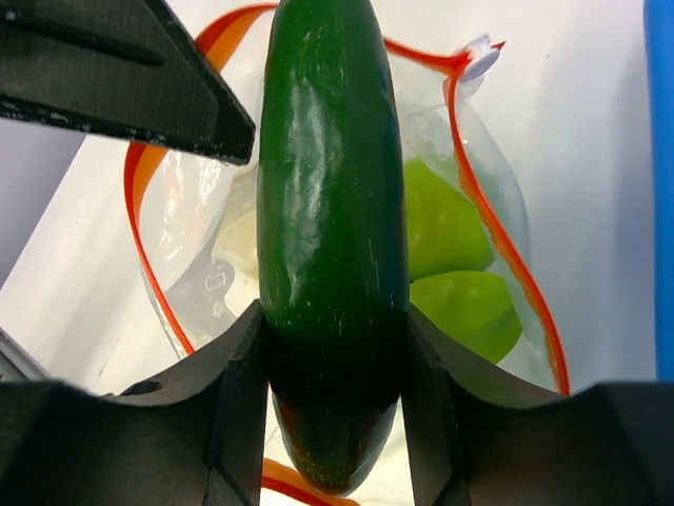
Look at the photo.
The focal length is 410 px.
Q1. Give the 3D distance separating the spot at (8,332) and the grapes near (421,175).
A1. I don't see the grapes anywhere in the frame.

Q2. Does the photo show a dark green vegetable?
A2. yes

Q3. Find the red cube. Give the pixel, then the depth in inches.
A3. I can't tell, because I don't see any red cube.

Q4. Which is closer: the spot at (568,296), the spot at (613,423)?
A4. the spot at (613,423)

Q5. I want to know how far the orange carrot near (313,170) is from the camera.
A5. I can't see the orange carrot here.

